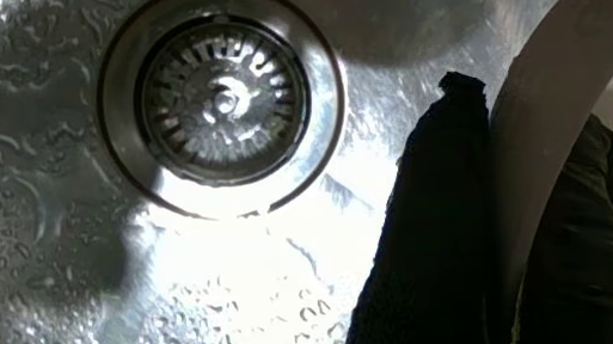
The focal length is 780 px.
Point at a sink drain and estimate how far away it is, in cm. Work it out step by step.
Pixel: (220, 79)
Opposite edges: (99, 100), (341, 100)
Span in pixels = 341 - 99 = 242 px
Physical span: about 11.4 cm
Depth = focal length * physical span / span in pixels = 780 * 11.4 / 242 = 36.7 cm
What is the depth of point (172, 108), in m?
0.374
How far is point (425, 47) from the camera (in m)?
0.396
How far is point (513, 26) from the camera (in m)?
0.405
